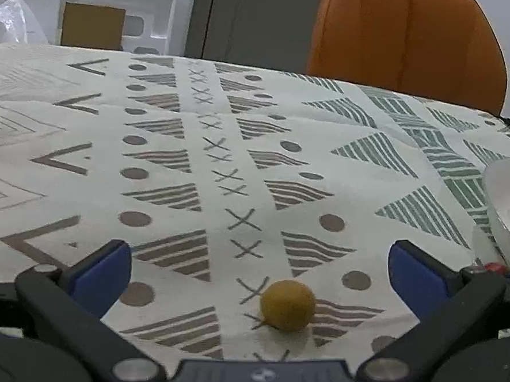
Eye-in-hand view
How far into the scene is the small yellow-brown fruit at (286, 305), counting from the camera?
Its depth is about 19.6cm.

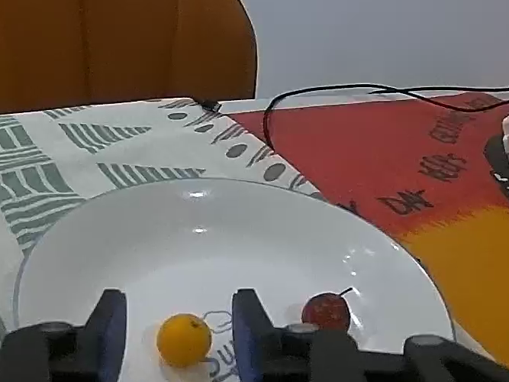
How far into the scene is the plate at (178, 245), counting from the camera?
Its depth is about 32.3cm.

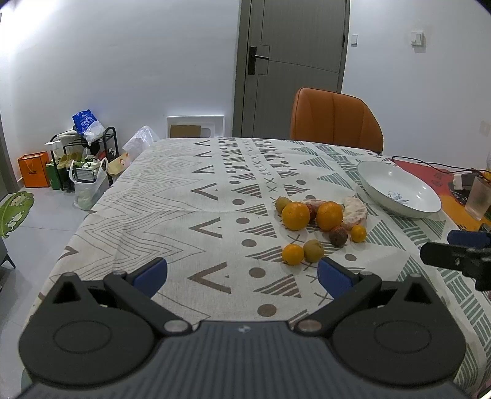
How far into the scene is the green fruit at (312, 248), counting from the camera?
Its depth is about 25.6cm.

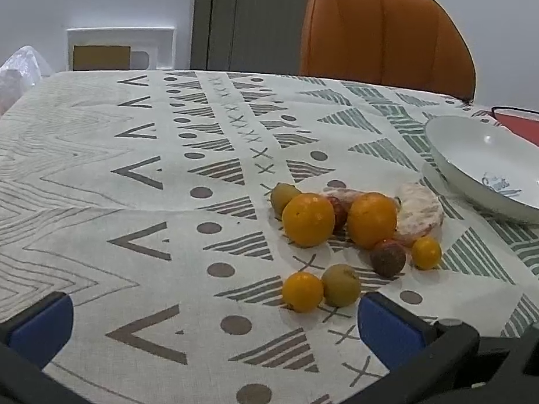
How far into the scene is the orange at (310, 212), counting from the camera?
Its depth is about 30.4cm.

